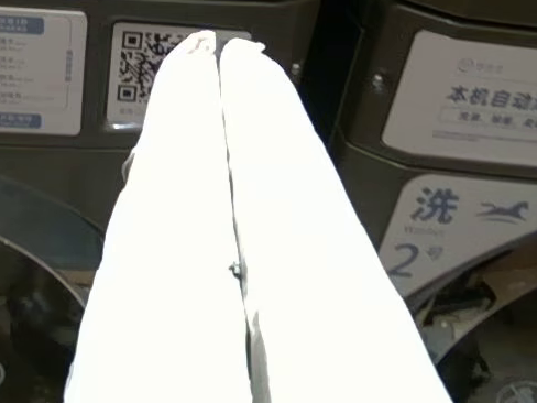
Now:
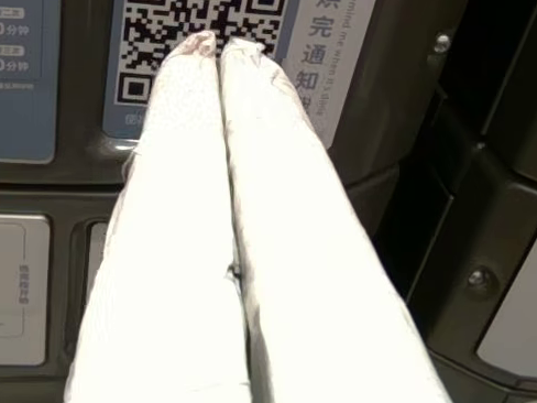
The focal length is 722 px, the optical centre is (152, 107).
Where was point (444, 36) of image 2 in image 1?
out of view
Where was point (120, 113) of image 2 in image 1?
out of view
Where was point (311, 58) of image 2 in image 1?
out of view
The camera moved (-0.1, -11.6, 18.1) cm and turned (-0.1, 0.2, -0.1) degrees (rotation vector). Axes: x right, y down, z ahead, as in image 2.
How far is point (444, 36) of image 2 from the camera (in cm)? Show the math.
Match in image 1: out of view, so can't triangulate
Depth by eye ≈ 31.7 cm
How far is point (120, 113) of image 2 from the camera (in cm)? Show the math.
Match in image 1: out of view, so can't triangulate
Depth by eye ≈ 30.2 cm
